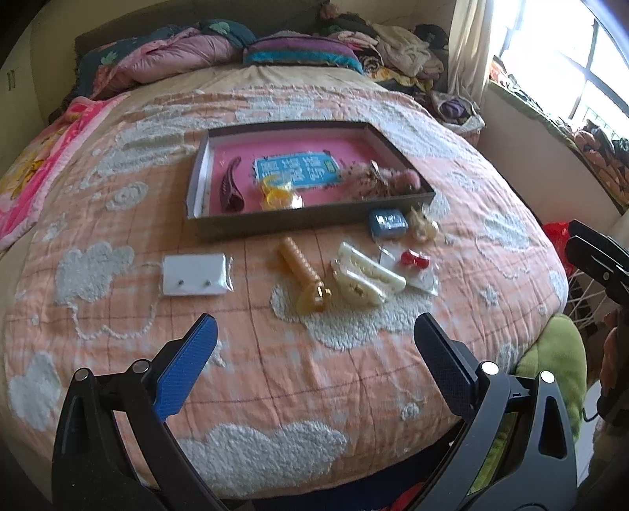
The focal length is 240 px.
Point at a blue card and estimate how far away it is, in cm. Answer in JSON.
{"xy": [295, 169], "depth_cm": 33.6}
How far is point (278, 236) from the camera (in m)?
0.261
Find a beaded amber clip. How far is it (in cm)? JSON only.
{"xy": [305, 273], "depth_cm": 22.2}
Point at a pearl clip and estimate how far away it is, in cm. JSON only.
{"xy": [423, 224], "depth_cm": 27.5}
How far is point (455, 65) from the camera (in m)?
1.170
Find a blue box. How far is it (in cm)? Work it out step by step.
Position in the image: (388, 222)
Endpoints: (386, 208), (390, 239)
Apparent size = √((390 − 386)² + (239 − 208)²) = 31 px
Actual size ≈ 3.6 cm
Depth = focal length × actual size / apparent size = 240 × 3.6 / 31 = 27.9 cm
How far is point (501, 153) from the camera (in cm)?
125.6
